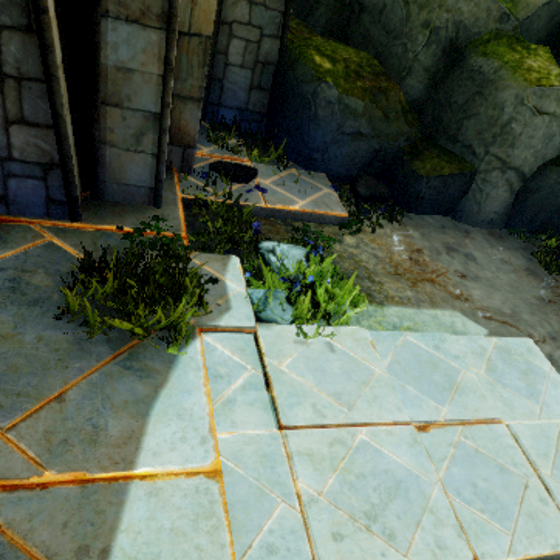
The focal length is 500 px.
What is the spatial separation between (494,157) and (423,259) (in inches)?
76.7

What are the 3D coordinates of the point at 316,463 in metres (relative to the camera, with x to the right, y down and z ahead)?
(0.26, 1.32, 3.41)

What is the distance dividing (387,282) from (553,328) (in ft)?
7.12

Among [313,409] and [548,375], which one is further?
[548,375]

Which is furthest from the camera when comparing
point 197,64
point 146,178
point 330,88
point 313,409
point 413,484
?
point 330,88

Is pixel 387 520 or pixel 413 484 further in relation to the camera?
pixel 413 484

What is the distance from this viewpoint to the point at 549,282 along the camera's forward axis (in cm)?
693

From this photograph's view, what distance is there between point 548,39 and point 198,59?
229 inches

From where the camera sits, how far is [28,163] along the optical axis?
180 inches

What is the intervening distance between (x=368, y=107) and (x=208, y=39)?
8.94 ft

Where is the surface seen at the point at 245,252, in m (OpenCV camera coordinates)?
(-0.38, -0.26, 5.53)

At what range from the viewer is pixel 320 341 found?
14.7 feet

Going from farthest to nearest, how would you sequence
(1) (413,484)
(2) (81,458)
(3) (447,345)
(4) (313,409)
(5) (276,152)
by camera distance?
(5) (276,152) → (3) (447,345) → (4) (313,409) → (1) (413,484) → (2) (81,458)

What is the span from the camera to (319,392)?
3972 millimetres

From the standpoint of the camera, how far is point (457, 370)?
15.4 feet

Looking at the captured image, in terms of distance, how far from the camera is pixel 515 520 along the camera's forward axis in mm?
3511

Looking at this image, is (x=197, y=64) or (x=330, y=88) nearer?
(x=197, y=64)

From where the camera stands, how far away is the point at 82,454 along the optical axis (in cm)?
306

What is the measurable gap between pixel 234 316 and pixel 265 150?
4029mm

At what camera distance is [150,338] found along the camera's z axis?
400 cm

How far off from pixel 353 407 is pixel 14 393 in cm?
247

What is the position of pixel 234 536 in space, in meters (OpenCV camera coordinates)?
(-0.28, 1.58, 2.88)

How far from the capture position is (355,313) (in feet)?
17.0
